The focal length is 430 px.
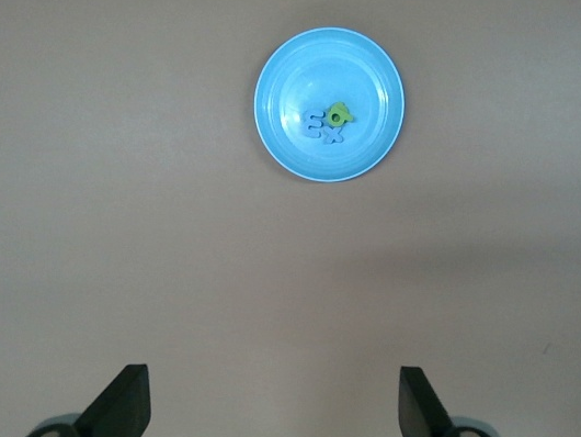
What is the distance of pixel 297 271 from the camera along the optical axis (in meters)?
0.627

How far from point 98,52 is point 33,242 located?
0.293 metres

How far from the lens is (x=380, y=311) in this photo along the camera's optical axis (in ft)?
2.068

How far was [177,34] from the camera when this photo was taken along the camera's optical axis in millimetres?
587

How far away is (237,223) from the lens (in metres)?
0.621

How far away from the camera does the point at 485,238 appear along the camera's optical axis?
60.9 cm

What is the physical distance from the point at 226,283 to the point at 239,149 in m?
0.198

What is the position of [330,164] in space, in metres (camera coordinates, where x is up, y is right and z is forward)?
(0.075, 0.056, 0.592)

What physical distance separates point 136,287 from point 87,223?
118mm

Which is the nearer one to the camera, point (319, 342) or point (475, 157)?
point (475, 157)

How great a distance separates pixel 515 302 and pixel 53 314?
2.304 feet

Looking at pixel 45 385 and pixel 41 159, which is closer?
pixel 41 159

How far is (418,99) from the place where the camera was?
585 millimetres

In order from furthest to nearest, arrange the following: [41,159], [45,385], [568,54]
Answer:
[45,385], [41,159], [568,54]

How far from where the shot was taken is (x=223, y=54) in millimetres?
588

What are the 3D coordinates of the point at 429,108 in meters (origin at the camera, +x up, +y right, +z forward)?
(0.152, 0.192, 0.586)

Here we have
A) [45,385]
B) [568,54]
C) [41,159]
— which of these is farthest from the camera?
[45,385]

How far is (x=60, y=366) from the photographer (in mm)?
665

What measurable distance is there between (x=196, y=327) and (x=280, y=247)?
17.9 cm

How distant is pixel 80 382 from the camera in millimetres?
668

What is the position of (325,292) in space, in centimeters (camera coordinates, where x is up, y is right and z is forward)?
(-11.0, 5.2, 63.0)

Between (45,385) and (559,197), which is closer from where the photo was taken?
(559,197)

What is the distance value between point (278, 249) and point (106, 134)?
0.967 feet
